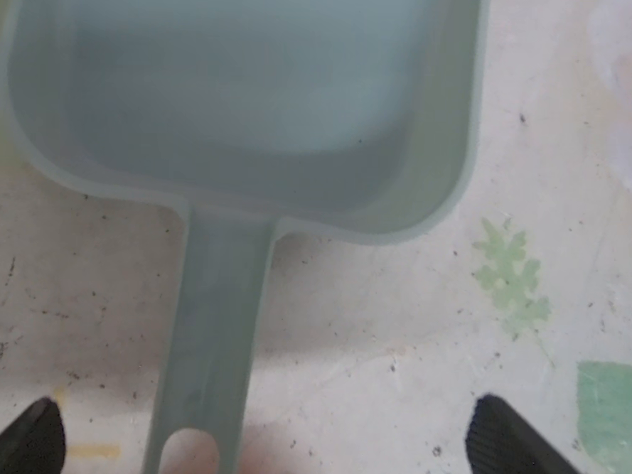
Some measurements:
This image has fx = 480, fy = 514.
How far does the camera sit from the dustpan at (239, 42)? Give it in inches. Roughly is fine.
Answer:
Somewhere near 5 inches.
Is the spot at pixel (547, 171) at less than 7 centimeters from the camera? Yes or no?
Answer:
no
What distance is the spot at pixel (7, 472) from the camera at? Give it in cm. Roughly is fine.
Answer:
That's 7 centimeters.
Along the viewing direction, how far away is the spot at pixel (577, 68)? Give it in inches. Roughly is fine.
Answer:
Roughly 6 inches.
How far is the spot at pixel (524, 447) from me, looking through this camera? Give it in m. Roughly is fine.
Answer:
It's roughly 0.08 meters from the lens.
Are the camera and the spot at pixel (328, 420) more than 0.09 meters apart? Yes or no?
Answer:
yes
